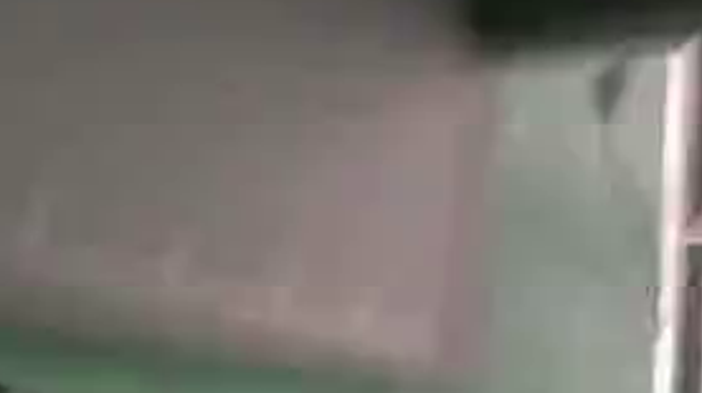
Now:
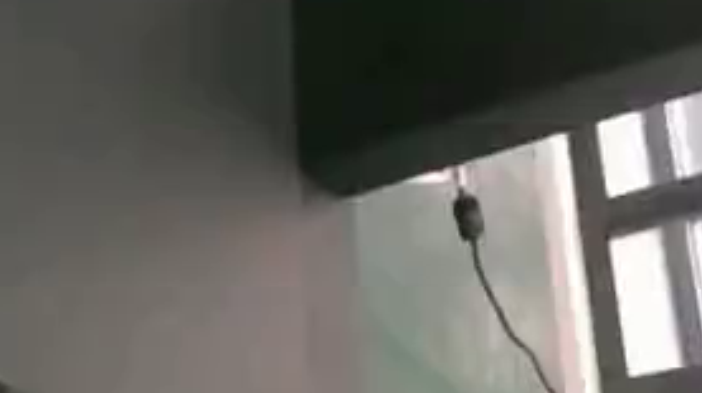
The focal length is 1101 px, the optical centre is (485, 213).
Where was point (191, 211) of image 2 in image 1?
[359, 91]
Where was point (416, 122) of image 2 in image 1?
[581, 16]
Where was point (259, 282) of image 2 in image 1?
[411, 158]
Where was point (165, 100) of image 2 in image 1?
out of view
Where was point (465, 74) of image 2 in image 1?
out of view
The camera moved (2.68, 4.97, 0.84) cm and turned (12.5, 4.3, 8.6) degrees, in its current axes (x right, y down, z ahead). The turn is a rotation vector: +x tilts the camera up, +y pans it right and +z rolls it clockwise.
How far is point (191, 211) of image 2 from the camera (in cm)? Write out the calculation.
Same point in image 1: (359, 91)
Lens distortion: small
Corrected for the turn = (359, 91) rotated by (-12.5, -4.3, -8.6) degrees = (275, 358)
Parallax in y = 358 - 211 = 147 px
Pixels from centre = 358 - 213 = 145 px
Depth = (focal length × move down - pixels from centre × move ahead) / parallax = (1101 × 4.97 - 145 × 0.84) / 147 = (5471.97 - 121.8) / 147 = 5350.17 / 147 = 36.4 cm
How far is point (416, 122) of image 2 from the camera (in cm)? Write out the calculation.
Same point in image 1: (581, 16)
Lens distortion: small
Corrected for the turn = (581, 16) rotated by (-12.5, -4.3, -8.6) degrees = (485, 252)
Parallax in y = 252 - 122 = 130 px
Pixels from centre = 252 - 213 = 39 px
Depth = (focal length × move down - pixels from centre × move ahead) / parallax = (1101 × 4.97 - 39 × 0.84) / 130 = (5471.97 - 32.76) / 130 = 5439.21 / 130 = 41.8 cm
